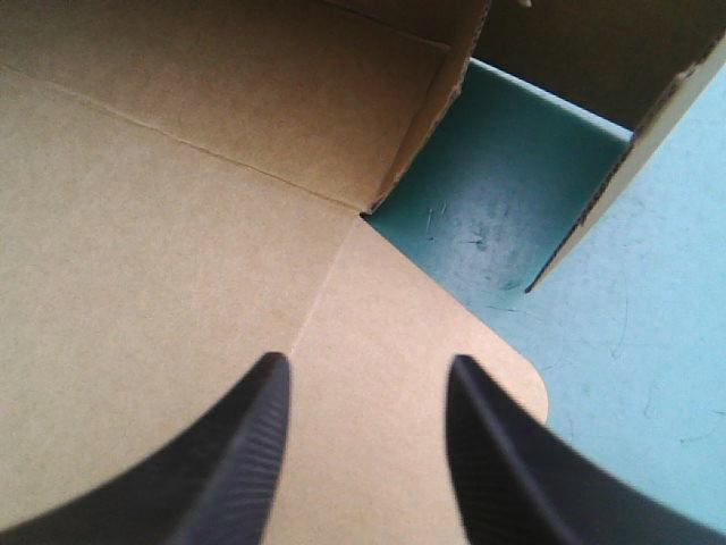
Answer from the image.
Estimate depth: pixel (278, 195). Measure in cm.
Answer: I'd estimate 24.6 cm.
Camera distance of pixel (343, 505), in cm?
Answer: 20.7 cm or so.
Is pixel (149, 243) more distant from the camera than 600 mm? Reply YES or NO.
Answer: NO
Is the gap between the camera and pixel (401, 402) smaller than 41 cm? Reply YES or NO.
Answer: YES
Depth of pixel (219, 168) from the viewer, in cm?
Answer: I'd estimate 25.0 cm.
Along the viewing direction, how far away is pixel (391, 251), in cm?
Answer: Roughly 23.7 cm.
